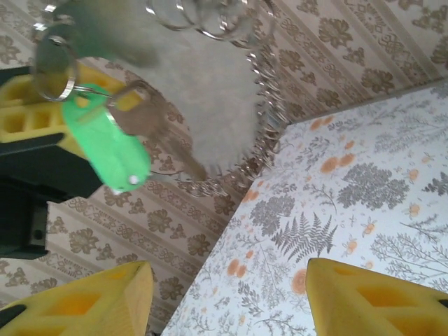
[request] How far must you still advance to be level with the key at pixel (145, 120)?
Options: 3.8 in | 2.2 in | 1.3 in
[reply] 2.2 in
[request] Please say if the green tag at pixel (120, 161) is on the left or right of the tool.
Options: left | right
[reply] left
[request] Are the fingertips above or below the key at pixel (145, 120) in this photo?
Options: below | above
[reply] below
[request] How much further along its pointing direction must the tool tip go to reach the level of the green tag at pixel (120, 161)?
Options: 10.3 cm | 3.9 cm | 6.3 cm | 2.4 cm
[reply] 3.9 cm
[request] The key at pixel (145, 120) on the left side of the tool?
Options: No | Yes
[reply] Yes
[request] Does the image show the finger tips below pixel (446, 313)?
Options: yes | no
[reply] no
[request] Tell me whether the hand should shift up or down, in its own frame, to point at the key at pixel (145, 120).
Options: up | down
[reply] up
